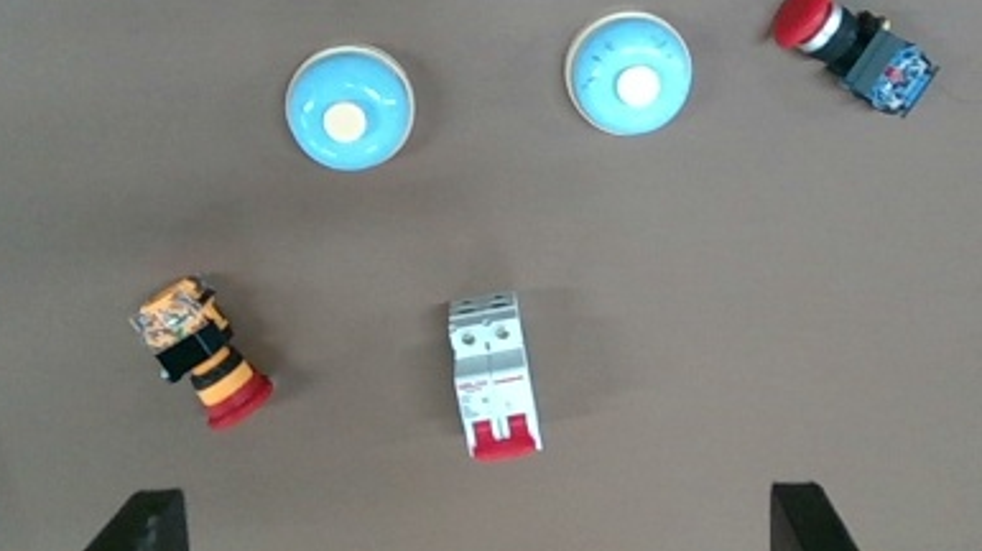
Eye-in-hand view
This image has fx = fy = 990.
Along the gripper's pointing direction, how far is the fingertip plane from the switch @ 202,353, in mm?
About 335 mm.
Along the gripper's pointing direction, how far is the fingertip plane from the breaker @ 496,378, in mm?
About 311 mm.
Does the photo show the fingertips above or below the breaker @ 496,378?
The fingertips appear below the breaker @ 496,378 in the photo.
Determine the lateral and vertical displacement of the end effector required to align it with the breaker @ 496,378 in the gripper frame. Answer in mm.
Shift 10 mm left and 92 mm down.
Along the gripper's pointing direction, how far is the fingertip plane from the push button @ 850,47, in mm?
About 336 mm.
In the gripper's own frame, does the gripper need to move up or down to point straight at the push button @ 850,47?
You'd move up.
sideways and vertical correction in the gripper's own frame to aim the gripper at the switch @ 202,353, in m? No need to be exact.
It's 0.16 m left and 0.09 m down.
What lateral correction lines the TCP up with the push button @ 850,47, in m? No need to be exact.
My estimate is 0.17 m right.
